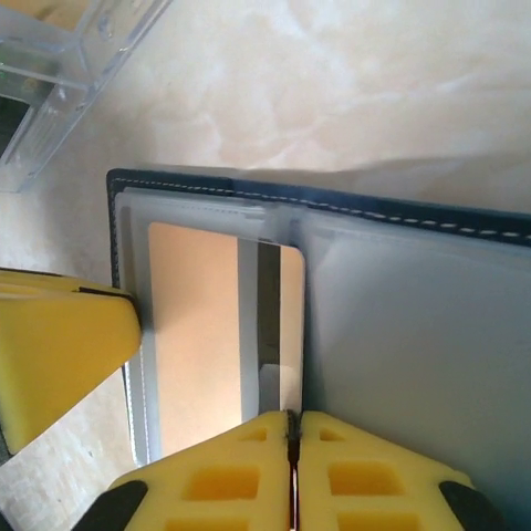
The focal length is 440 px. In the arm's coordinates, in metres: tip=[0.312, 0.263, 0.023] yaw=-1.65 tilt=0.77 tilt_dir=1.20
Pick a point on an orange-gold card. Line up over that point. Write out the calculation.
Orange-gold card: at (198, 331)
Going straight down, the gripper lands at: (330, 412)
Gap right in the picture ≈ -0.034 m
Gap up in the picture ≈ 0.014 m
Picture right, in the arm's axes = (cos(yaw), sin(yaw)) = (cos(-1.65), sin(-1.65)) = (-0.079, -0.997)
Picture up, in the arm's axes = (-sin(yaw), cos(yaw)) = (0.997, -0.079)
Move = gap right * picture right + gap up * picture up = -0.034 * (-0.079, -0.997) + 0.014 * (0.997, -0.079) = (0.017, 0.033) m
New position = tip + move = (0.312, 0.263) + (0.017, 0.033) = (0.329, 0.296) m
Distance to move = sqrt(0.017^2 + 0.033^2) = 0.037 m
Lined up before the move (within 0.02 m)? 0.037 >= 0.02, so no
